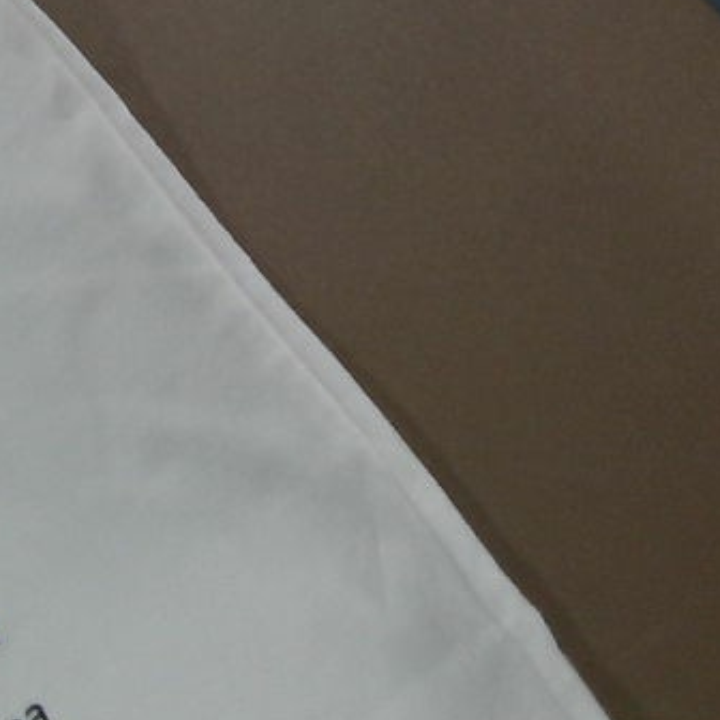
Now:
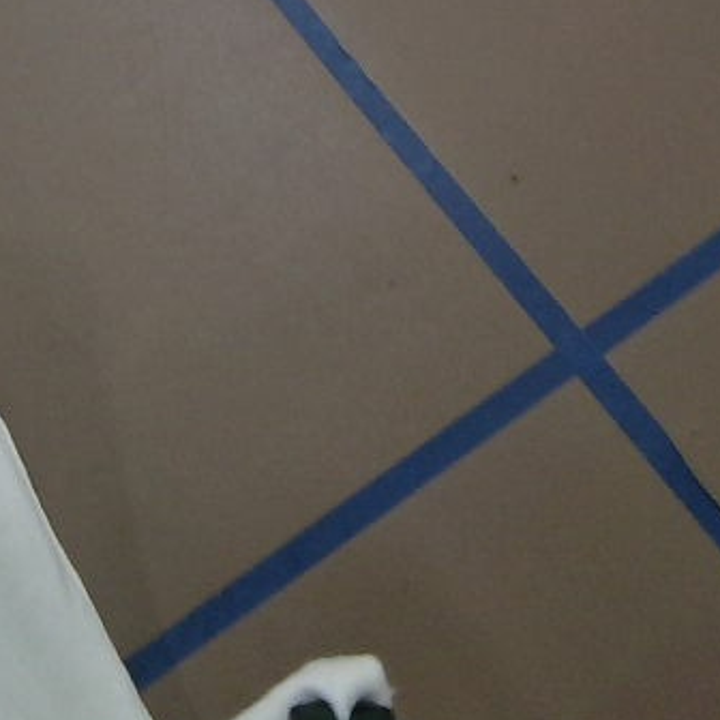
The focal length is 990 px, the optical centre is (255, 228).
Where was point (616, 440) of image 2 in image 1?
out of view
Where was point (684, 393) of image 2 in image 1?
out of view
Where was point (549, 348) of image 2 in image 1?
out of view
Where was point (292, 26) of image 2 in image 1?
out of view
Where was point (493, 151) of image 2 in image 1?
out of view
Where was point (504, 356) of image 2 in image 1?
out of view
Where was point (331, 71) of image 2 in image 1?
out of view
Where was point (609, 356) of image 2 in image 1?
out of view
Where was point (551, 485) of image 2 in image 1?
out of view
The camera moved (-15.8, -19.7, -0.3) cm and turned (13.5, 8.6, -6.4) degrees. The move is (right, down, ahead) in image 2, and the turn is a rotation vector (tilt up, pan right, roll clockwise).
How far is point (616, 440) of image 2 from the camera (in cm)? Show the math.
In image 1: out of view, so can't triangulate
Depth by eye ≈ 29.8 cm
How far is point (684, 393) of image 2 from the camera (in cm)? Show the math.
In image 1: out of view, so can't triangulate
Depth by eye ≈ 30.0 cm
